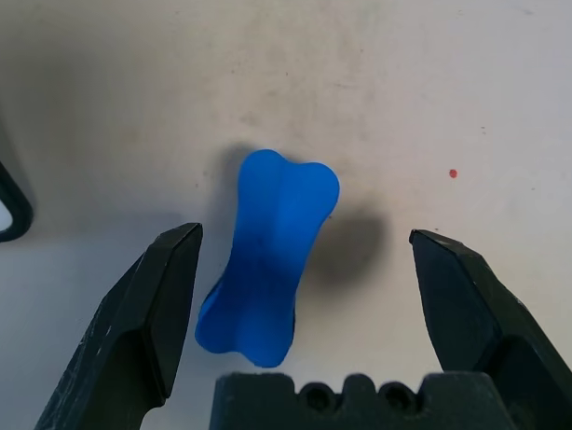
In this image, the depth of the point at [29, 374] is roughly 135 millimetres.
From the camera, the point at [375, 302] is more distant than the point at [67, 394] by 77 millimetres.
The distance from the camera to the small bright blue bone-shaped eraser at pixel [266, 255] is 117 millimetres.
